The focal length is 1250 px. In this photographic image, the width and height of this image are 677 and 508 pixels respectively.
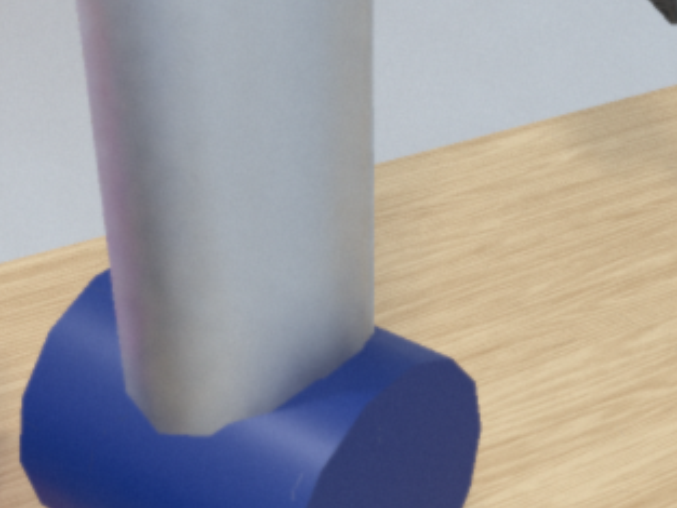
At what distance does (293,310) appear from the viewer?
11.65 inches

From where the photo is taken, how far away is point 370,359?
316mm

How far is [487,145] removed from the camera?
0.923 metres

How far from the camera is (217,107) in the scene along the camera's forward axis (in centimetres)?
26.5

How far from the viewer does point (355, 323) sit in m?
0.314

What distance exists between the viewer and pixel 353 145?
288 millimetres

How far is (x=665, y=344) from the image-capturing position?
703 millimetres

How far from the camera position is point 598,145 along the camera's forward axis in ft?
3.024

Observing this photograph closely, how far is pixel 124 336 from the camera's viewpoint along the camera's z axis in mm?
315
